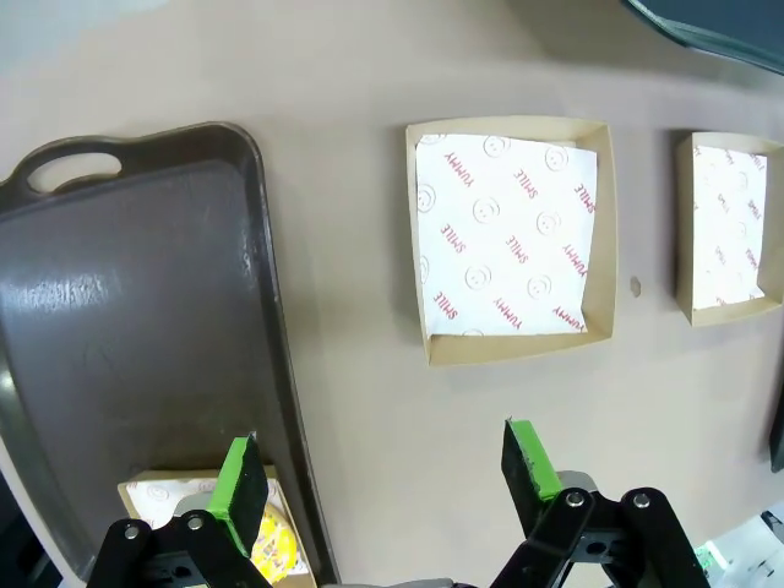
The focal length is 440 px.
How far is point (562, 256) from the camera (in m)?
0.29
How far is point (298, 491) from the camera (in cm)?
31.4
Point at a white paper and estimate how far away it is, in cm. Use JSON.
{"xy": [507, 205], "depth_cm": 28.0}
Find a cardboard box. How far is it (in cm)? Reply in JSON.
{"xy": [445, 349], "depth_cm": 28.4}
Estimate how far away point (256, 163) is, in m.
0.23
